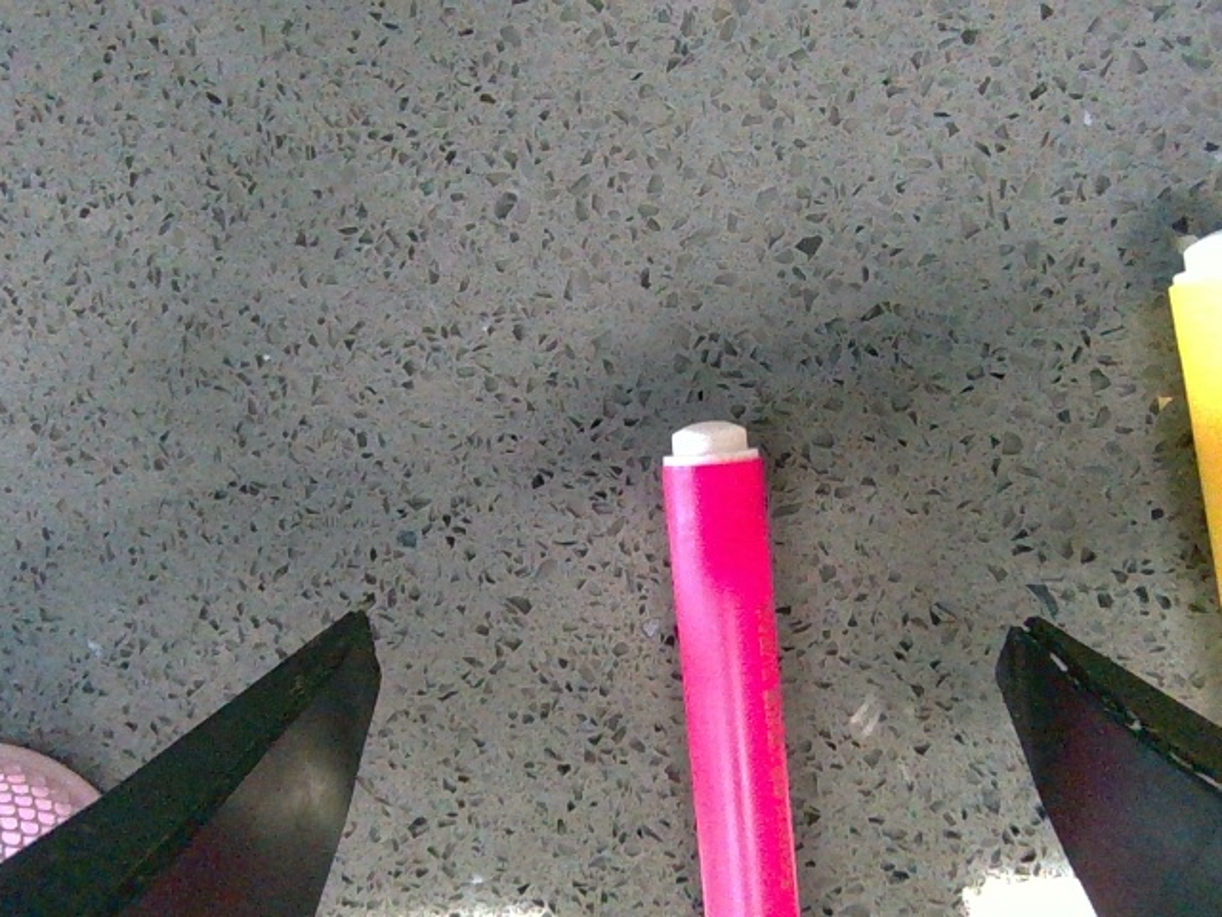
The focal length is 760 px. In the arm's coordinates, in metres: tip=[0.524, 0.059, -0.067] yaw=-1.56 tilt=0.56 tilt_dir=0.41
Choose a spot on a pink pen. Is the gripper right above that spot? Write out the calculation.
Pink pen: pixel (711, 476)
Spot straight below the gripper: (684, 618)
Offset right in the image: about 0.003 m
Offset up in the image: about 0.021 m
Image right, in the arm's axes = (cos(yaw), sin(yaw)) = (cos(-1.56), sin(-1.56)) = (0.011, -1.000)
Image up, in the arm's axes = (-sin(yaw), cos(yaw)) = (1.000, 0.011)
Move = offset right * image right + offset up * image up = 0.003 * (0.011, -1.000) + 0.021 * (1.000, 0.011) = (0.021, -0.003) m
Goal = tip + move = (0.524, 0.059) + (0.021, -0.003) = (0.545, 0.056) m
Length of the move = sqrt(0.021^2 + (-0.003)^2) = 0.021 m
Lined up (within 0.02 m)? 0.021 >= 0.02, so no
